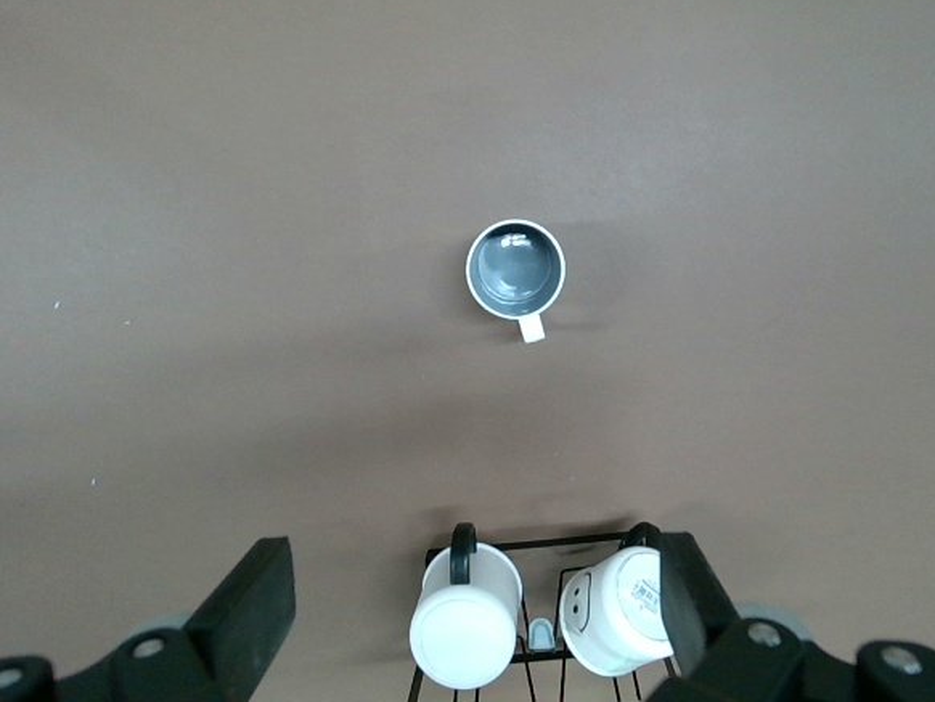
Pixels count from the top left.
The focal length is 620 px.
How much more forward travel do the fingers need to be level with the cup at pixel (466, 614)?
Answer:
Approx. 0.320 metres.
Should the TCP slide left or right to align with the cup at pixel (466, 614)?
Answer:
Left.
